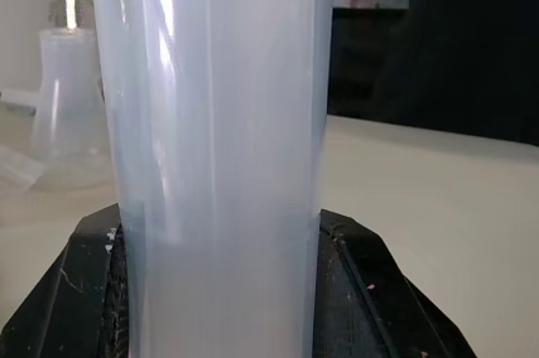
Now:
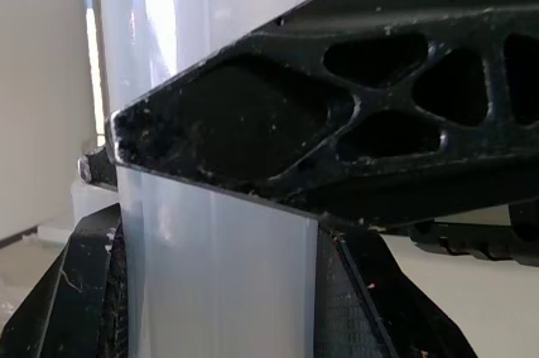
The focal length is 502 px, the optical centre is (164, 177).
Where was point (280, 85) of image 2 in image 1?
moved
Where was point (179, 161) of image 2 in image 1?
moved
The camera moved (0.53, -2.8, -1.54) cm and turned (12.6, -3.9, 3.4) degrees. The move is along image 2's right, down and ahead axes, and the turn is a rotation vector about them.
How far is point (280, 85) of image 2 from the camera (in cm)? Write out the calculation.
Same point in image 1: it moved, so can't triangulate
Depth by eye: about 6.0 cm
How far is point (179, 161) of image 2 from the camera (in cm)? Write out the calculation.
Same point in image 1: it moved, so can't triangulate
Depth by eye: about 6.3 cm
